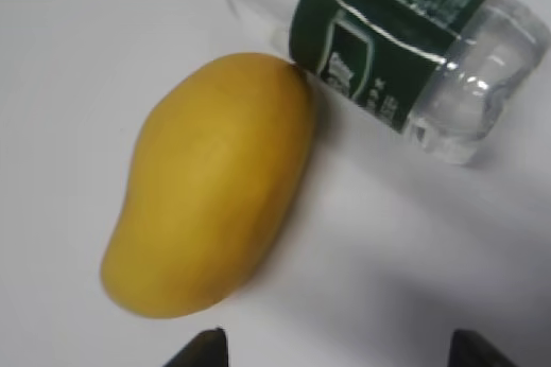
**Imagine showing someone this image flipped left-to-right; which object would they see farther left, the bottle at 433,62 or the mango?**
the bottle

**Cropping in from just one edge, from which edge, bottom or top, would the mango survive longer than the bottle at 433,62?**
top

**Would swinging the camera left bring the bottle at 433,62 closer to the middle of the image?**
no

